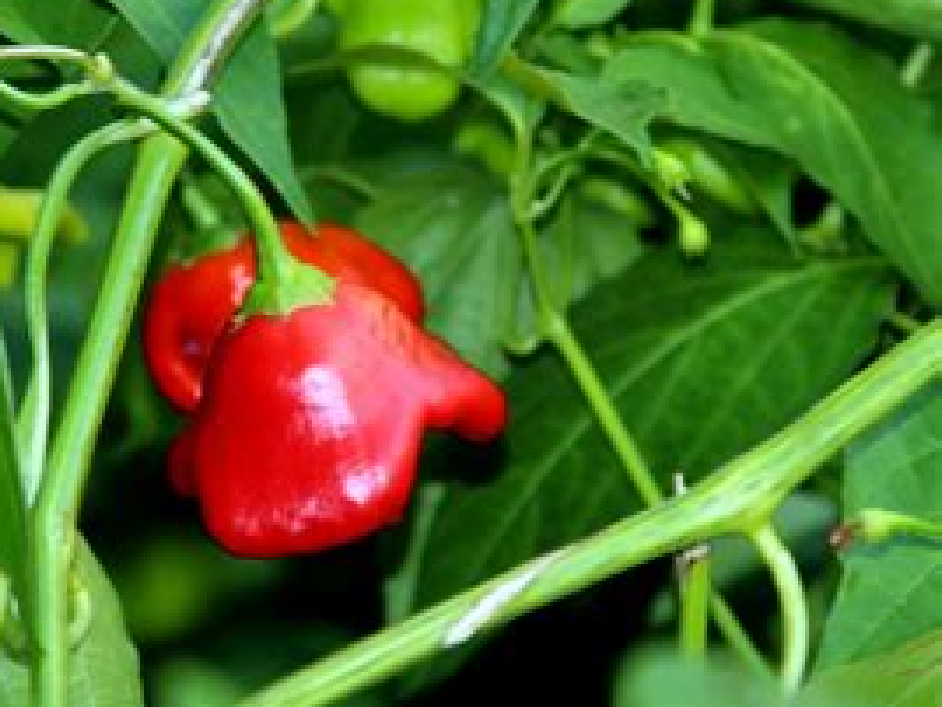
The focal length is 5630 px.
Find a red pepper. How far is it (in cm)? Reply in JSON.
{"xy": [323, 421], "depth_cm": 85.9}
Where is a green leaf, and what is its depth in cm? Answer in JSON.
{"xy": [653, 376], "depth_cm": 96.6}
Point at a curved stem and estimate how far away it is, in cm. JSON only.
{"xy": [40, 292], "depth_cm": 82.0}
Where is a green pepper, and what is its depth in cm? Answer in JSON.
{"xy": [407, 33], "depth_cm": 97.0}
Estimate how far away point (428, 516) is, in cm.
99.3
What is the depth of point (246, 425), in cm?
86.2
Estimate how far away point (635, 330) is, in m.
0.972
